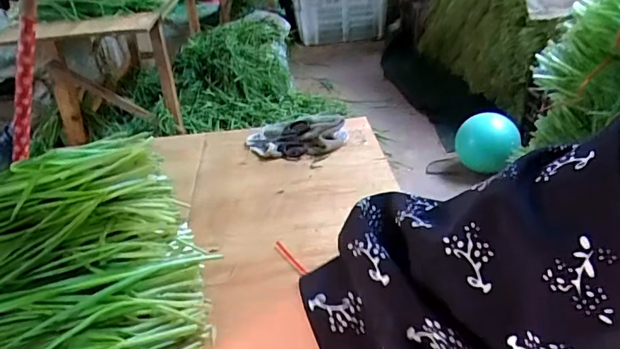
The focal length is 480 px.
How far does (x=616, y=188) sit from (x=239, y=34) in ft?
7.956

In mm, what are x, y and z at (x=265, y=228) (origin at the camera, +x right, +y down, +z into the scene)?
(-61, 74, 656)

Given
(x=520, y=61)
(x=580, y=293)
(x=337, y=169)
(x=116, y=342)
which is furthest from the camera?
(x=520, y=61)

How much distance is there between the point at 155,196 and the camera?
55.3 cm

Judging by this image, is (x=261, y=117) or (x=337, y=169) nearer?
(x=337, y=169)

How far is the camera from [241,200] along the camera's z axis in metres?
0.718

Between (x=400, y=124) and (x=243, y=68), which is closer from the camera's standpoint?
(x=243, y=68)

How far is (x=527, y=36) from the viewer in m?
2.271

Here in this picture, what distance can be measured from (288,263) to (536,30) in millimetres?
2138

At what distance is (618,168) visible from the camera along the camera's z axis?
18.5 centimetres

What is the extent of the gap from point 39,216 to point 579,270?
1.601ft

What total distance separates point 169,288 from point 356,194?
326 mm

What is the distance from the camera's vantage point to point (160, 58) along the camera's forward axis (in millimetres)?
1756

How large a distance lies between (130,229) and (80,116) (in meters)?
1.509

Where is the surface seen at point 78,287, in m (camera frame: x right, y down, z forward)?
(-0.227, 0.110, 0.470)

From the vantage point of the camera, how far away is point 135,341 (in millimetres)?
440

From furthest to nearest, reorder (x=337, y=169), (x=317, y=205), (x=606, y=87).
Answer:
(x=606, y=87), (x=337, y=169), (x=317, y=205)

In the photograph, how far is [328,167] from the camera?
79.1cm

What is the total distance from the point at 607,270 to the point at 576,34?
1.082m

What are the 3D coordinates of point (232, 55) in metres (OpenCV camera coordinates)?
(-0.364, -0.560, 2.263)

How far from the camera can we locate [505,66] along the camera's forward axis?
2374mm

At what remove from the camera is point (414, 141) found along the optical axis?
2.230 meters

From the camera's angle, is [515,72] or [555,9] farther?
[515,72]
